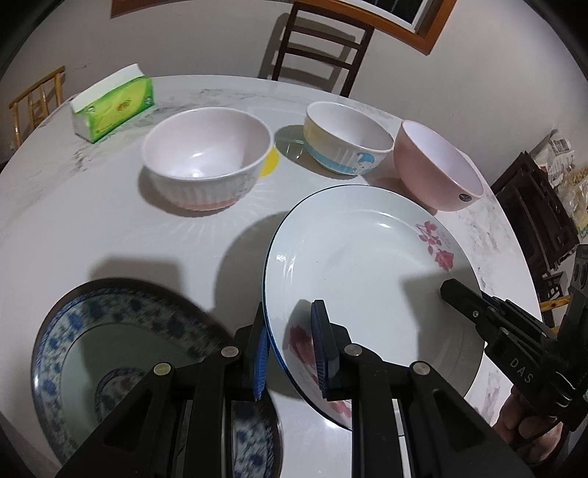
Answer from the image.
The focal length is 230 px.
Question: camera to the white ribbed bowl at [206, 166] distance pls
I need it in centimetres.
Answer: It's about 22 cm away.

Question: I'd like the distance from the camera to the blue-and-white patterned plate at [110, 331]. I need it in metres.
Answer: Somewhere near 0.11 m.

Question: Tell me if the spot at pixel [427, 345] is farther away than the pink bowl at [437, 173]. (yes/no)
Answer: No

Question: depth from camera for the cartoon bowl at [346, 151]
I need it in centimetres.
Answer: Somewhere near 22 cm.

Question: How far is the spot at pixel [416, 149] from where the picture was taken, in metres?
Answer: The spot at pixel [416, 149] sits about 0.21 m away.

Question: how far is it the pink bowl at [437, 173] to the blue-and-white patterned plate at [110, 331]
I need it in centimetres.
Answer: Straight line: 34 cm.

